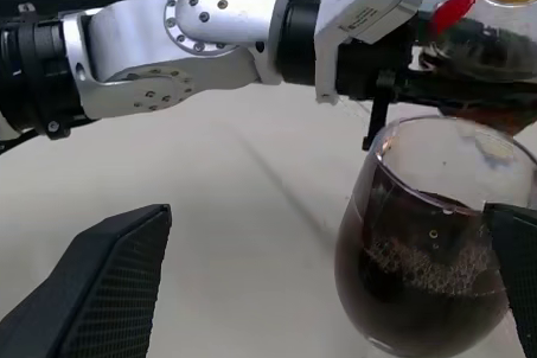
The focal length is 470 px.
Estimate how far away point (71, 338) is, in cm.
5.8
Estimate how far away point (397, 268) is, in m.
0.156
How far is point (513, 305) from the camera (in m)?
0.092
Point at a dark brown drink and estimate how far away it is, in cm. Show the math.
Position in the image: (419, 281)
Edges: (339, 236), (502, 316)
Span in the image = sqrt((502 - 339)**2 + (316 - 236)**2) = 182 px
Actual span ~ 6.4 cm
Depth = focal length * actual span / span in the image = 470 * 6.4 / 182 = 16.5 cm
